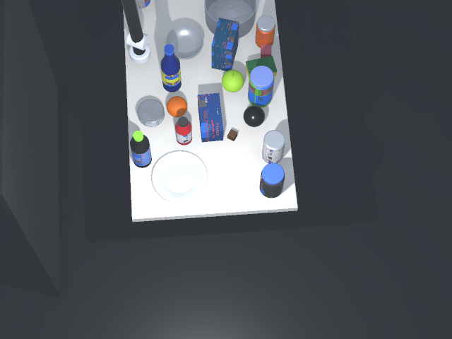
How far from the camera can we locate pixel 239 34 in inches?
123.95

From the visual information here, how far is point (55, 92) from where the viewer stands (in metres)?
3.89

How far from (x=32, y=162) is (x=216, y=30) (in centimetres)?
76.3

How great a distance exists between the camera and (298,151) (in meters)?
3.87

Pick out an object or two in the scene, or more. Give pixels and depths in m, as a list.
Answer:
- bottle (170, 70): 2.963 m
- plate (179, 176): 2.980 m

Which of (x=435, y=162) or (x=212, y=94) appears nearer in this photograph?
(x=212, y=94)

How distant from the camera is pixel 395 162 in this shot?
3859 millimetres

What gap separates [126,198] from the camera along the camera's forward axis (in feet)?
12.42

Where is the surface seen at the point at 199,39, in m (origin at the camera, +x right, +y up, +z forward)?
(-0.087, 0.427, 3.151)

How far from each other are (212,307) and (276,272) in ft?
0.92

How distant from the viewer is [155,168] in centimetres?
297.7

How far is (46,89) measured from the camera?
3630 mm

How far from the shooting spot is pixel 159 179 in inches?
116.88

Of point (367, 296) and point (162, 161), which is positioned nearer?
point (162, 161)

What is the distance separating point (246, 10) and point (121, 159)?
942mm

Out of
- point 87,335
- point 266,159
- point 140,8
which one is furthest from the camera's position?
point 87,335

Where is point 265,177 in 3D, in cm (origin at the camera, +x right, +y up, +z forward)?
(11.9, -2.4, 285.5)

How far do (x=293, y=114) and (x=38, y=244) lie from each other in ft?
4.11
